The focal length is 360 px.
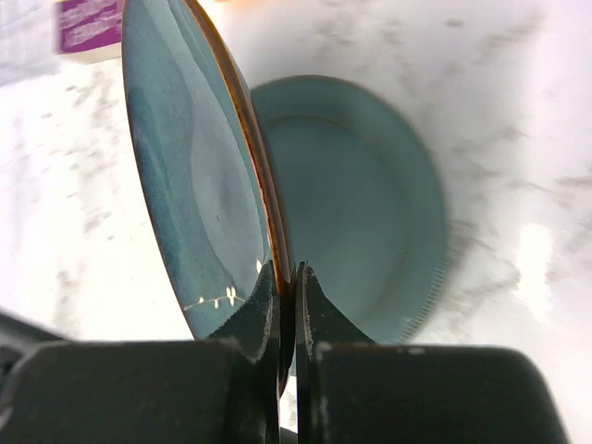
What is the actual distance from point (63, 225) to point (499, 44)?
483 mm

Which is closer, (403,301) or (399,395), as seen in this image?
(399,395)

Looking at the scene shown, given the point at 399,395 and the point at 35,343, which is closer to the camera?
the point at 399,395

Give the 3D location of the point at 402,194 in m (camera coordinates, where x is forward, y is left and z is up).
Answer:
(0.240, -0.072, 0.019)

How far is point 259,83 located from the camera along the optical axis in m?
0.294

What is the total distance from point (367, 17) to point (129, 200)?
0.287 metres

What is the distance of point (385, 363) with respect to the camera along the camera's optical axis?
34 mm

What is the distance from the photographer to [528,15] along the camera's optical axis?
20.4 centimetres

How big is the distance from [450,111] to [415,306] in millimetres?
127

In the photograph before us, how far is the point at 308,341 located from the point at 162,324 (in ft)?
1.106

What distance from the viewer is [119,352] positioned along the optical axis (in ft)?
0.113

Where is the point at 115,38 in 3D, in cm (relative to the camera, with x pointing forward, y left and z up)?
(34.1, 17.0, 17.6)

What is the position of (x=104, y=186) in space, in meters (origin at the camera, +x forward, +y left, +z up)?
(0.401, 0.211, 0.041)

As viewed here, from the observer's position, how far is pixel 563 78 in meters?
0.199

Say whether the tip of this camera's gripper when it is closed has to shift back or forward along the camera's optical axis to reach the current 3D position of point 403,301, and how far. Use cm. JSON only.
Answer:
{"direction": "forward", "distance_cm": 9.0}

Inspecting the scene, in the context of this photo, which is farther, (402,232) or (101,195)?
(101,195)

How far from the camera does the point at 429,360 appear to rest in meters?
0.034

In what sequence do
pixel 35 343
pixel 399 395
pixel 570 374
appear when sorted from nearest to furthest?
pixel 399 395
pixel 570 374
pixel 35 343

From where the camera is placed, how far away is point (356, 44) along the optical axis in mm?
253

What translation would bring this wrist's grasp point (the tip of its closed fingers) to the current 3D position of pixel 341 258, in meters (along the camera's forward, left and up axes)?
(0.111, -0.036, -0.005)

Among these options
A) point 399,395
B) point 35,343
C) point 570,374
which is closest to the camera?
point 399,395

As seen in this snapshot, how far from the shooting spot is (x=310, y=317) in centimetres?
9.0

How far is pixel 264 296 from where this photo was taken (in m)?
0.107

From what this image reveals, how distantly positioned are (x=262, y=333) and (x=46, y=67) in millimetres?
515

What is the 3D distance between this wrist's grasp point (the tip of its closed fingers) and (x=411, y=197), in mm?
126

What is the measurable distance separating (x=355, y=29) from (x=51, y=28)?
0.390 m

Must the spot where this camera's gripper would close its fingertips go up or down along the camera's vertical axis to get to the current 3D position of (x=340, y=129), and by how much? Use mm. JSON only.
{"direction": "up", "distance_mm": 86}
